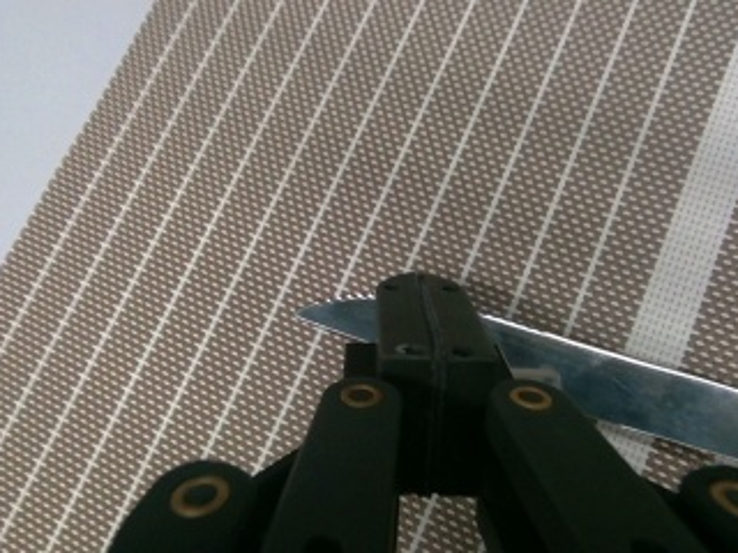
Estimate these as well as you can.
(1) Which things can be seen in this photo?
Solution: A black gripper, a knife blade, a striped woven mat and part of a pale surface are in view.
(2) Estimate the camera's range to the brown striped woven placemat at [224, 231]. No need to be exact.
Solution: About 128 millimeters.
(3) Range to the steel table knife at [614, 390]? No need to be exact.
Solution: About 85 millimeters.
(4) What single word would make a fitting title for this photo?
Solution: Gripper
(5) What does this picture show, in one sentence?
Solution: A black robotic gripper is positioned over a metal knife blade lying on a brown and white striped woven mat.
